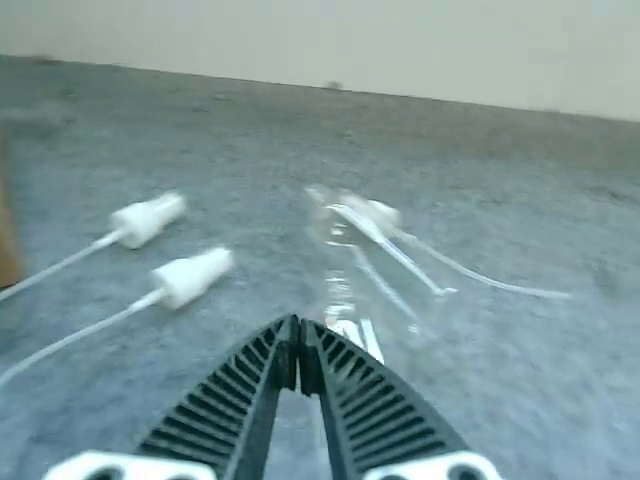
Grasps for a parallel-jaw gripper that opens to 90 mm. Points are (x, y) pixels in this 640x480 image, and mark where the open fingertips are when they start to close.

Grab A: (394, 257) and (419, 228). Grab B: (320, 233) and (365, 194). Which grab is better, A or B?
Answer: B

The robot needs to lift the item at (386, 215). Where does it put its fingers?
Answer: [[319, 207], [407, 237]]

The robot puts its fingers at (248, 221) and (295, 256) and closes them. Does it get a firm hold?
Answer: No

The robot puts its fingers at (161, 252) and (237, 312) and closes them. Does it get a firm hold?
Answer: Yes

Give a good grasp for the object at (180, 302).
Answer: [[156, 253], [232, 319]]

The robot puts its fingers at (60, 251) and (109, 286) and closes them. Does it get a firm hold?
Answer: No

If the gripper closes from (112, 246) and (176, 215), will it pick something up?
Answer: No

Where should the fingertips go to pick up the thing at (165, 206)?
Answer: [[126, 198], [195, 247]]

